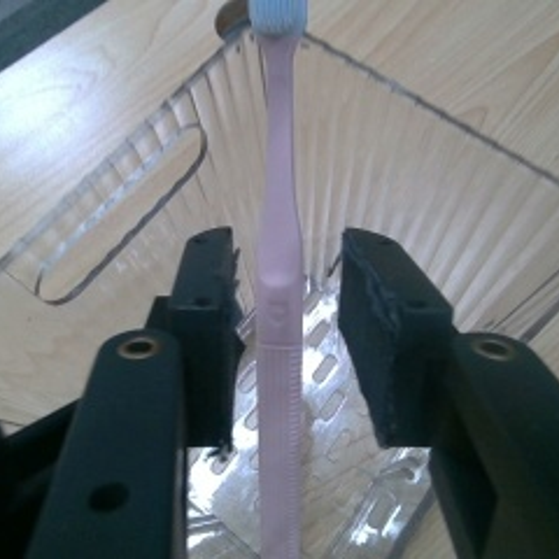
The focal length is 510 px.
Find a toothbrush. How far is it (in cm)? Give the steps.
Location: (285, 33)
Endpoints: (257, 279), (301, 279)
Span in the image = 301 - 257 = 44 px
True span ≈ 1.0 cm
Distance = focal length * true span / span in the image = 510 * 1.0 / 44 = 11.6 cm
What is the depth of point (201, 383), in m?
0.083
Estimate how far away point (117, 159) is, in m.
0.104
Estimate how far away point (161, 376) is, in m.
0.070
